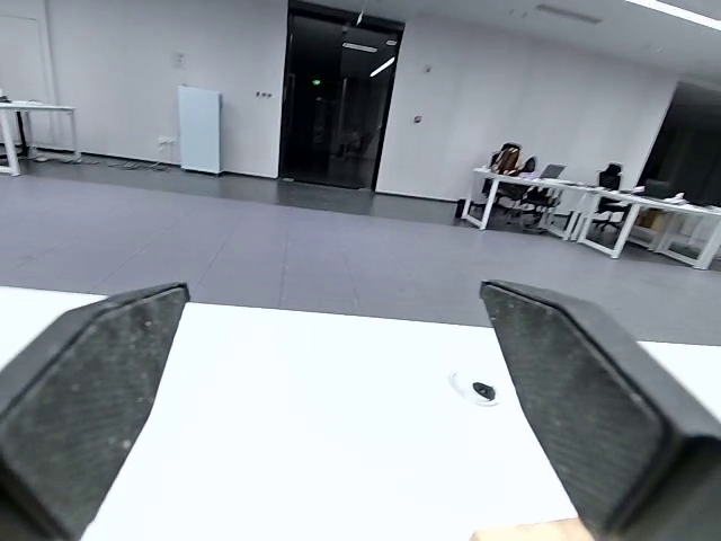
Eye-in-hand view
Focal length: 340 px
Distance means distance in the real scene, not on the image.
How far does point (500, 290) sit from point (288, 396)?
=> 31.6 centimetres
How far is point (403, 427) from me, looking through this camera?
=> 34.4 centimetres
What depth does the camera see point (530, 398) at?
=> 7.6 centimetres
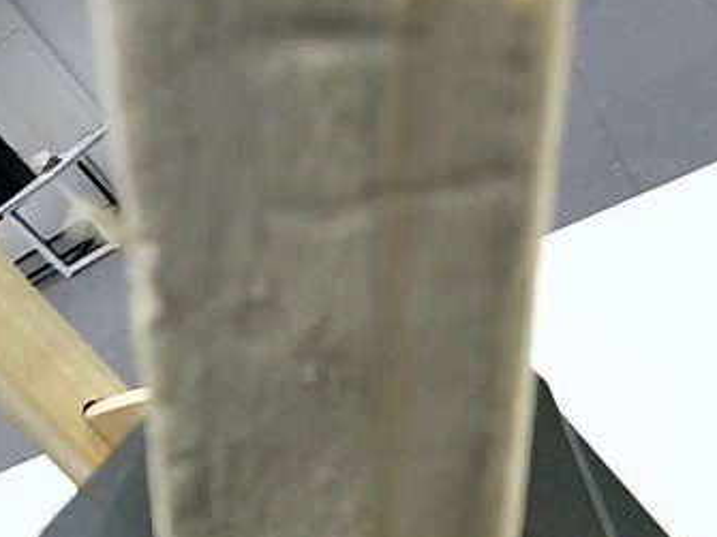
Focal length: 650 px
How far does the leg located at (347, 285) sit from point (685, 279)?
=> 32.7 centimetres
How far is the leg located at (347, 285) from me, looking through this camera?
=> 4.8 centimetres
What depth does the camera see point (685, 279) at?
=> 32.8 centimetres
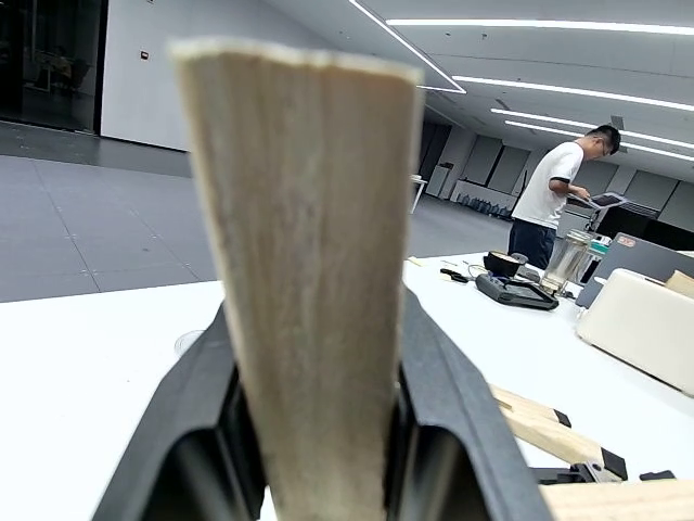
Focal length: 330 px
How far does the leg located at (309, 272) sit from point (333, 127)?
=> 2.1 centimetres
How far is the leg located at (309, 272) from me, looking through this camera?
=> 5.2 centimetres
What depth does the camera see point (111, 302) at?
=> 38.5 centimetres
